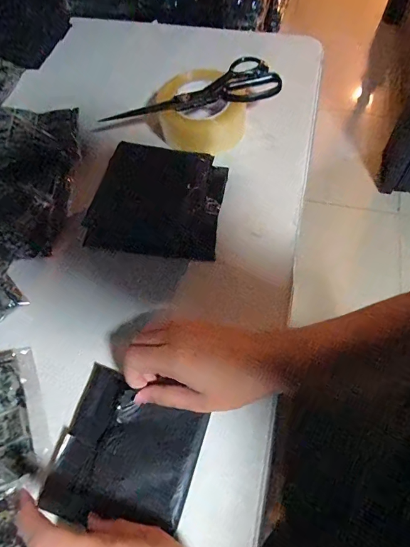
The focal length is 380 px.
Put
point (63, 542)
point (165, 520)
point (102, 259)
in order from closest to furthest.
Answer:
point (63, 542), point (165, 520), point (102, 259)

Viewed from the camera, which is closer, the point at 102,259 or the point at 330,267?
the point at 102,259

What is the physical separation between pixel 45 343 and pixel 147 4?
776 mm

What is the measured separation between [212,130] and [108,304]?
0.28m

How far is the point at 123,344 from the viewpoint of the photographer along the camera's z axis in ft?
1.36

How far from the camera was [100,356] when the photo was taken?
412 mm

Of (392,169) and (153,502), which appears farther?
(392,169)

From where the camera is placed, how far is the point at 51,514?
1.122 ft

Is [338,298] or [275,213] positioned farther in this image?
[338,298]

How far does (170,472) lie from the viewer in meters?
0.34

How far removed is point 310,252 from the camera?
1.34 meters

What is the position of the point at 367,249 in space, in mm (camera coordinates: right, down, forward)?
(573, -85, 1346)

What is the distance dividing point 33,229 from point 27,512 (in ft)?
0.99

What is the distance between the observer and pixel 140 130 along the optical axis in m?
0.57

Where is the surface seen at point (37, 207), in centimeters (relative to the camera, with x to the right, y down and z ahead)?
(-20.7, -8.2, 47.0)

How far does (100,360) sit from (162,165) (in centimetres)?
25.4

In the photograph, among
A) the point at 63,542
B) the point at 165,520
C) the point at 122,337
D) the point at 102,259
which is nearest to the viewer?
the point at 63,542

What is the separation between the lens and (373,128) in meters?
1.49

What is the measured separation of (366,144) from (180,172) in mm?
1338

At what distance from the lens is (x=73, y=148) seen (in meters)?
0.53

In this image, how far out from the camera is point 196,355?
340 mm

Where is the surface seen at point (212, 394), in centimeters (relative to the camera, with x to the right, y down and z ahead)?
(0.7, 10.7, 34.0)

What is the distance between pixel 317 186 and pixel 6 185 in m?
1.13
